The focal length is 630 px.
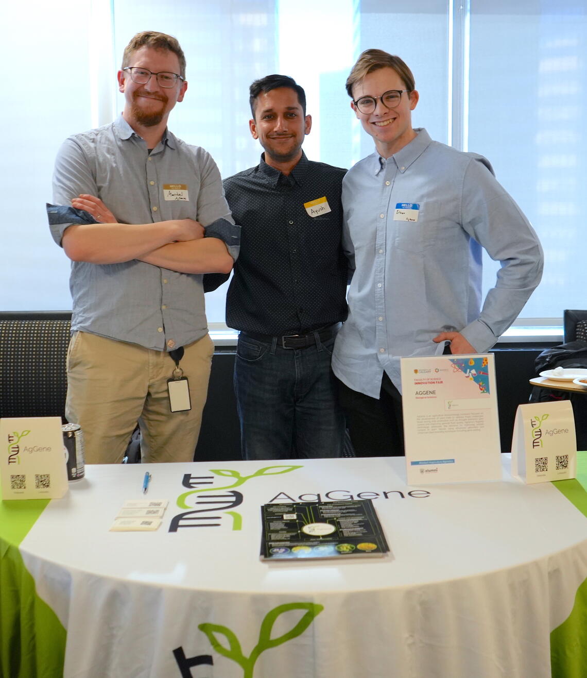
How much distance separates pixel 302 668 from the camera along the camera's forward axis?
3.54ft

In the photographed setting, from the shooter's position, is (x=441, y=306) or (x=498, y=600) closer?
(x=498, y=600)

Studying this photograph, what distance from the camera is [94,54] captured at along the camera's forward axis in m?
3.60

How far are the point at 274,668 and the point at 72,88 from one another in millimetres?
3444

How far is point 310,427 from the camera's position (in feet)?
7.63

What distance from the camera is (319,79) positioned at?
364 centimetres

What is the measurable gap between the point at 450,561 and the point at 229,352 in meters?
2.60

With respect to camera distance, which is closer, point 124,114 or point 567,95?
point 124,114

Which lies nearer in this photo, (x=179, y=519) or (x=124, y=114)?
(x=179, y=519)

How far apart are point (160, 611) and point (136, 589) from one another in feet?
0.19

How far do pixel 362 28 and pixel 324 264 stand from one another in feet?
6.71

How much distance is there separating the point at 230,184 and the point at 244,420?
906 millimetres

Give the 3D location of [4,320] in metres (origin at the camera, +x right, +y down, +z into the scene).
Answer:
(-1.40, -0.09, 3.05)

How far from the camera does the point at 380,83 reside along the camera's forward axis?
2012 mm

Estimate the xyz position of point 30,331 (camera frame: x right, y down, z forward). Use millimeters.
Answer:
(-1199, -34, 2879)

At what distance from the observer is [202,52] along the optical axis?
11.8ft

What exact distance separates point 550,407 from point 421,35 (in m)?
2.91

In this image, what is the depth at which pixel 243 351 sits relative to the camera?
235 cm

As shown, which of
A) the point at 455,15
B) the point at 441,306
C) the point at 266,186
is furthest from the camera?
the point at 455,15

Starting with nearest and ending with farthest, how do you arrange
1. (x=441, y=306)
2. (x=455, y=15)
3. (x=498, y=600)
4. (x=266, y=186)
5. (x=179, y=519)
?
1. (x=498, y=600)
2. (x=179, y=519)
3. (x=441, y=306)
4. (x=266, y=186)
5. (x=455, y=15)

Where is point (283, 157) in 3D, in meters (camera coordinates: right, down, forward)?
(-0.04, -0.67, 2.32)

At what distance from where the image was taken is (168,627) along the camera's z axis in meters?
1.06

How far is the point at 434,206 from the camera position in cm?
197
